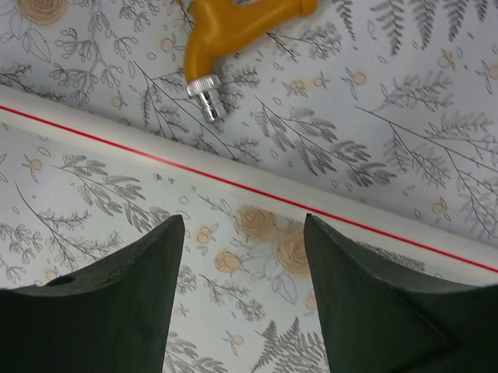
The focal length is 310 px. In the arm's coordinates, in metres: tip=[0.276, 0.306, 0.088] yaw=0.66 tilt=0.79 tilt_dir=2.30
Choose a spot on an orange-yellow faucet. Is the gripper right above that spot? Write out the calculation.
Orange-yellow faucet: at (227, 26)
Going straight down, the gripper lands at: (250, 205)
Offset right in the image ≈ -0.013 m
Offset up in the image ≈ 0.112 m
Image right, in the arm's axes = (cos(yaw), sin(yaw)) = (cos(0.66), sin(0.66)) = (0.790, 0.613)
Image up, in the arm's axes = (-sin(yaw), cos(yaw)) = (-0.613, 0.790)
Move = offset right × image right + offset up × image up = -0.013 × (0.790, 0.613) + 0.112 × (-0.613, 0.790) = (-0.079, 0.081) m
Goal = tip + move = (0.276, 0.306) + (-0.079, 0.081) = (0.197, 0.387) m
Distance to move = √((-0.079)² + 0.081²) = 0.113 m
Lined up (within 0.02 m)? 0.113 ≥ 0.02, so no
